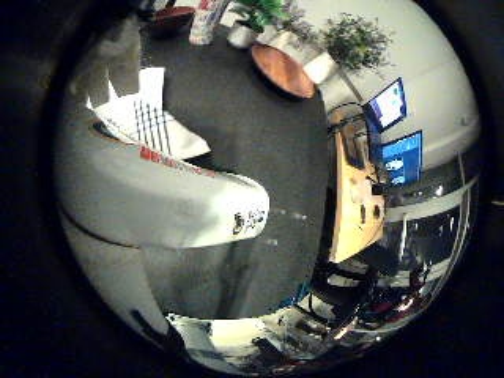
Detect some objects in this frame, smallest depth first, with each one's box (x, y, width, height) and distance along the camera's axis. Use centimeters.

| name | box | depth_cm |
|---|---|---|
| brown wooden bowl | [252, 44, 63, 55] | 32.8 |
| white plant pot | [304, 52, 35, 33] | 37.0 |
| wooden desk | [329, 132, 55, 131] | 48.2 |

